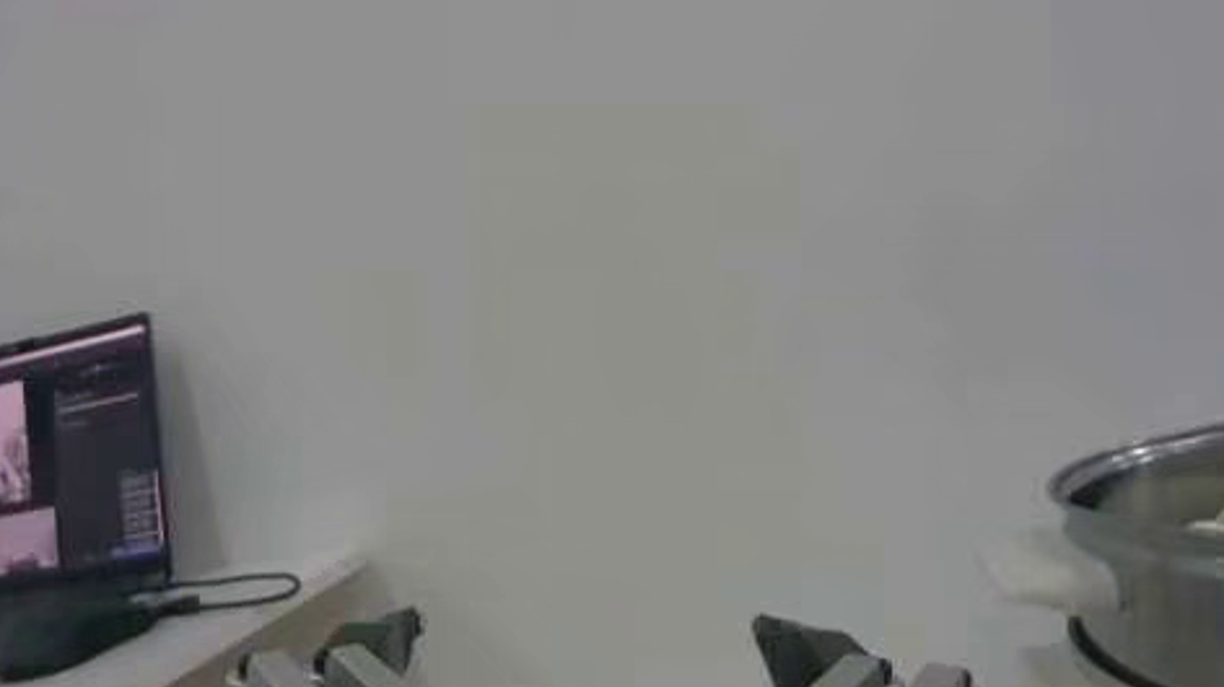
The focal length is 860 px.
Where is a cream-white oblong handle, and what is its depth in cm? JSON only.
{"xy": [1046, 574], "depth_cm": 38.3}
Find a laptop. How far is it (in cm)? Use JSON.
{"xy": [14, 434], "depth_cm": 87.3}
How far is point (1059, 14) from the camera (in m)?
0.646
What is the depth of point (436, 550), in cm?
79.4
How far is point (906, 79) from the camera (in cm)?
67.6
